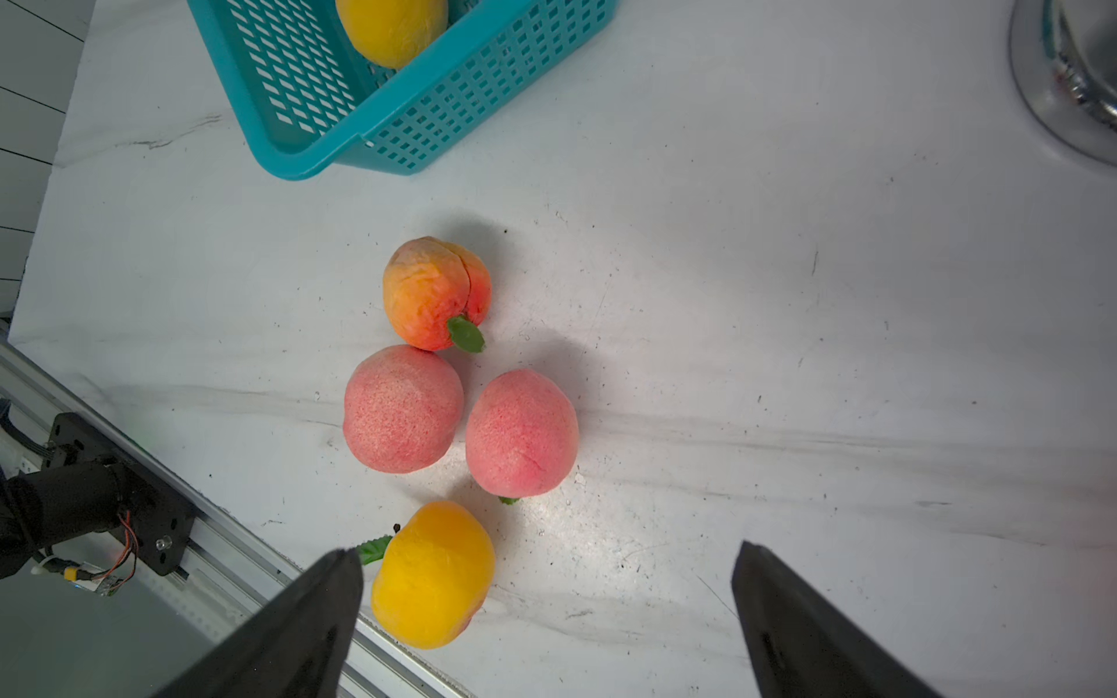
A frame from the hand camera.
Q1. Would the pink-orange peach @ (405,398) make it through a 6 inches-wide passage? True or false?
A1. true

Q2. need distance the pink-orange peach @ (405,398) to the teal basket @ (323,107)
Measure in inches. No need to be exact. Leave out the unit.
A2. 8

